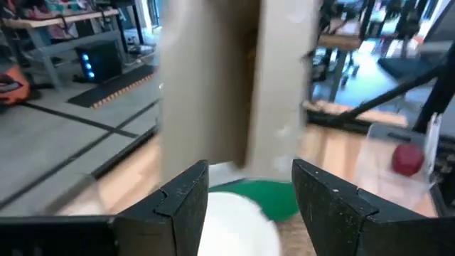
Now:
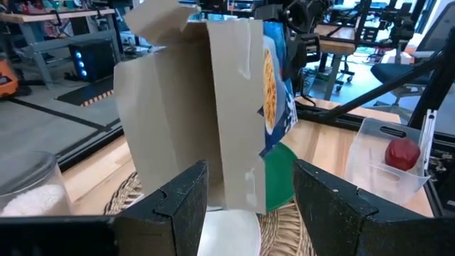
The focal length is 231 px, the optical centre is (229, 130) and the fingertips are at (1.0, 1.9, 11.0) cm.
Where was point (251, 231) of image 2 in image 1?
[268, 236]
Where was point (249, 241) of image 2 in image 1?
[266, 246]
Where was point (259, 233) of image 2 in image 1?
[276, 239]
